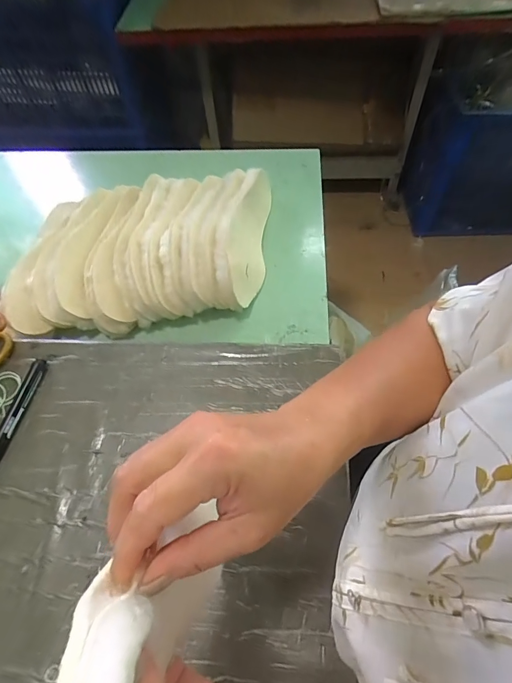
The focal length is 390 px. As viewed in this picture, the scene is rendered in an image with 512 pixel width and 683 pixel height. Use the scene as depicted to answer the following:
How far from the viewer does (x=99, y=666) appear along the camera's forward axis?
14.8cm

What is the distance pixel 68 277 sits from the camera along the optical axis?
0.56m

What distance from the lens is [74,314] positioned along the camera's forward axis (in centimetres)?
53.7

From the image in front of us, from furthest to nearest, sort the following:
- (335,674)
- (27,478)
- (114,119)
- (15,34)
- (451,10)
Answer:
1. (114,119)
2. (15,34)
3. (451,10)
4. (27,478)
5. (335,674)

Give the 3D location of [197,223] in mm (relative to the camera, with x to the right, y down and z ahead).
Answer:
(-86, -174, 570)

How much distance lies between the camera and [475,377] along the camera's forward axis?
269 mm

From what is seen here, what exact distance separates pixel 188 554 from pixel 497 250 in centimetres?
178.8

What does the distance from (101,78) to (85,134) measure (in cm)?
23.4

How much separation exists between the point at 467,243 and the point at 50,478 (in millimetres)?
1673

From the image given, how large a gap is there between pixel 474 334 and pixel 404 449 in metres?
0.10

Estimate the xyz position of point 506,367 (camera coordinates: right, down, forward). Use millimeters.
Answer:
(158, 17, 244)

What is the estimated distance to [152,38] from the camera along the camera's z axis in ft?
3.62

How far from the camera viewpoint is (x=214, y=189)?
64.2cm

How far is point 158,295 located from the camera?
1.759ft

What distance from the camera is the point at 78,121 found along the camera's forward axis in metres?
1.39

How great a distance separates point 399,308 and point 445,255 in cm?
30.3

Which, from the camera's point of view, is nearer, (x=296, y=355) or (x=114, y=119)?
(x=296, y=355)

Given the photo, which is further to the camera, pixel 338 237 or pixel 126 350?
pixel 338 237

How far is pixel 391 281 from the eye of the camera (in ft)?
5.01

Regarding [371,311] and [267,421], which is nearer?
[267,421]

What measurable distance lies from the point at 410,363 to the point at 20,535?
42.7 cm

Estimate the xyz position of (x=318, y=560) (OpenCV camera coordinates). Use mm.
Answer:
(61, 214, 378)

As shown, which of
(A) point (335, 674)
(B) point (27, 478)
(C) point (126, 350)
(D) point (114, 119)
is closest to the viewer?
(A) point (335, 674)
